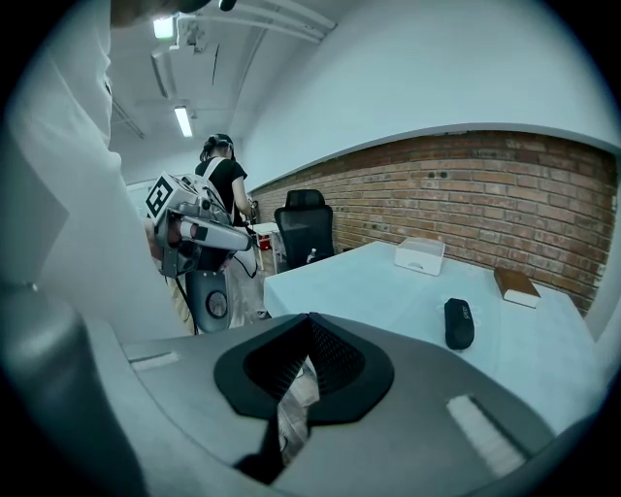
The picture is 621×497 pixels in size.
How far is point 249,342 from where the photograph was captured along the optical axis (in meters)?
0.067

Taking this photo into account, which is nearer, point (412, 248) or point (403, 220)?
point (412, 248)

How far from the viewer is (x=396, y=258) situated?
0.591 metres

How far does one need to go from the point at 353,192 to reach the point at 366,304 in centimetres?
96.7

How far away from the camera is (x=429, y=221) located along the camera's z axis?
70.6 cm

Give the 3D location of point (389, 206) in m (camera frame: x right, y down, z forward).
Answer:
(0.527, -0.247, 0.905)

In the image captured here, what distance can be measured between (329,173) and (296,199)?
459 mm

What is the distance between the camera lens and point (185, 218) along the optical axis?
0.161m

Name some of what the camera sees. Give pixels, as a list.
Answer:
- glasses case [458, 322]

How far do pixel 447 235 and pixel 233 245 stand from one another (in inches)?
37.80

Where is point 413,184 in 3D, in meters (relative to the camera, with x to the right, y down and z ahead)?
(0.609, -0.345, 0.735)

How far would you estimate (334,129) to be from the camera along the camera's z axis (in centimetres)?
97.4

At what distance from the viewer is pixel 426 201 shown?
0.697 metres

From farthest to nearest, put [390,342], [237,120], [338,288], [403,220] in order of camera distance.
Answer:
[237,120] → [403,220] → [338,288] → [390,342]

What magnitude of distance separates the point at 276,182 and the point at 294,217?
1587 mm

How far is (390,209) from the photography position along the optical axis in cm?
90.3

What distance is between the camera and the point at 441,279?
45.6 cm

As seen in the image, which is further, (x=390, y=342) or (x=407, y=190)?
(x=407, y=190)
